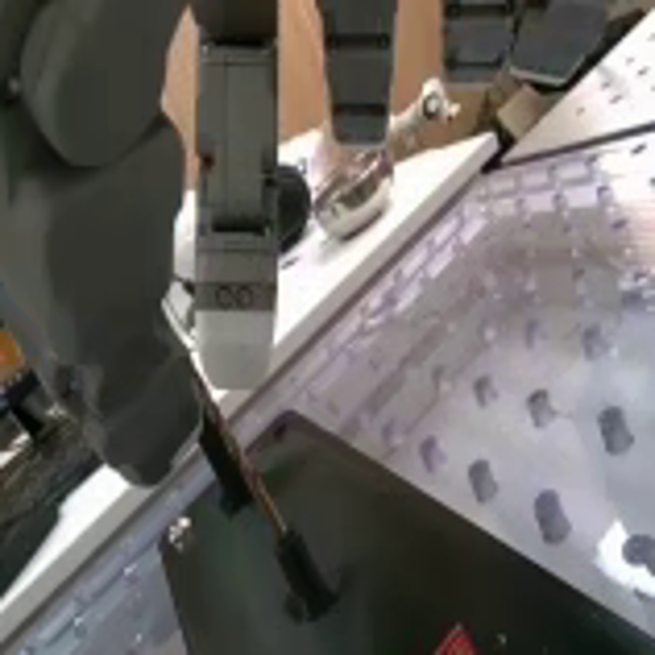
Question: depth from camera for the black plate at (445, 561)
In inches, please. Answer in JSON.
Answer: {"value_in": 5}

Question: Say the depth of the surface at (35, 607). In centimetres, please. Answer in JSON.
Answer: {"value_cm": 51}

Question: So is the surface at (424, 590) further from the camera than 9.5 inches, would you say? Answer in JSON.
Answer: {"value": false}

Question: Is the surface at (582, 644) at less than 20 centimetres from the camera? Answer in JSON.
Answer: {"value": true}

